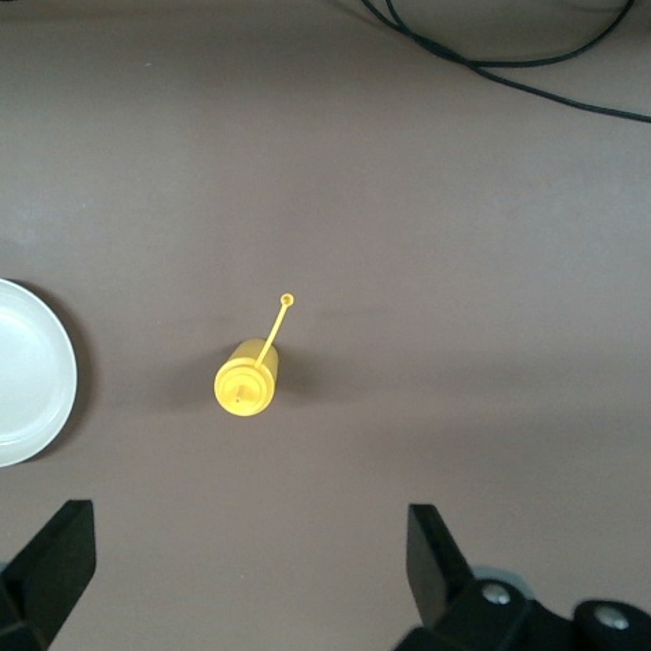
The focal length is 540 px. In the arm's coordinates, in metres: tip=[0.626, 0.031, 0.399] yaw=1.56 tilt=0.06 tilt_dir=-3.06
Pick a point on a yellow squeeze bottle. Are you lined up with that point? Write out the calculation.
Yellow squeeze bottle: pixel (246, 378)
Where the gripper would land: (277, 371)
Offset right in the image ~ -0.022 m
Offset up in the image ~ 0.003 m
Image right, in the arm's axes = (cos(yaw), sin(yaw)) = (cos(1.56), sin(1.56)) = (0.011, 1.000)
Image up, in the arm's axes = (-sin(yaw), cos(yaw)) = (-1.000, 0.011)
Move = offset right * image right + offset up * image up = -0.022 * (0.011, 1.000) + 0.003 * (-1.000, 0.011) = (-0.003, -0.022) m
Goal = tip + move = (0.626, 0.031) + (-0.003, -0.022) = (0.623, 0.009) m
Distance to move = sqrt((-0.003)**2 + (-0.022)**2) = 0.022 m
Lined up (within 0.02 m)? 0.022 >= 0.02, so no
